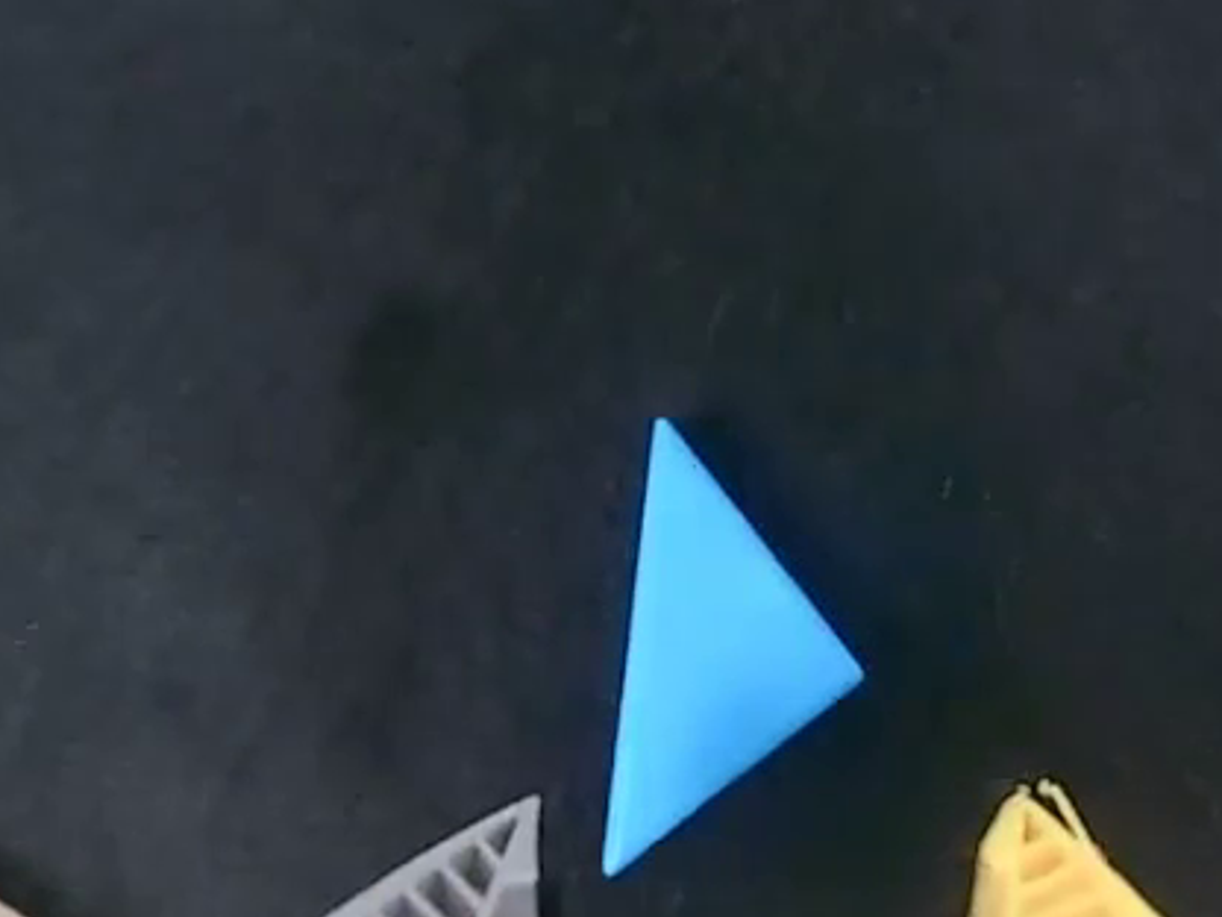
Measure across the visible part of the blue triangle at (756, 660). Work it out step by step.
Real span ≈ 2.3 cm
Opposite edges: (626, 646), (862, 672)
Apparent span = √((862 - 626)² + (672 - 646)²) = 237 px
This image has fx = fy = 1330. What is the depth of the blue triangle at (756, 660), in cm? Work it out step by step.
Depth = focal length · real span / apparent span = 1330 · 2.3 / 237 = 12.9 cm
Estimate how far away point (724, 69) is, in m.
0.13
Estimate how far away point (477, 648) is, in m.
0.14
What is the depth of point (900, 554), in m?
0.14
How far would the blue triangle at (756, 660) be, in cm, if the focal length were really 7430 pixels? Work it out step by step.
Depth = focal length · real span / apparent span = 7430 · 2.3 / 237 = 72.1 cm
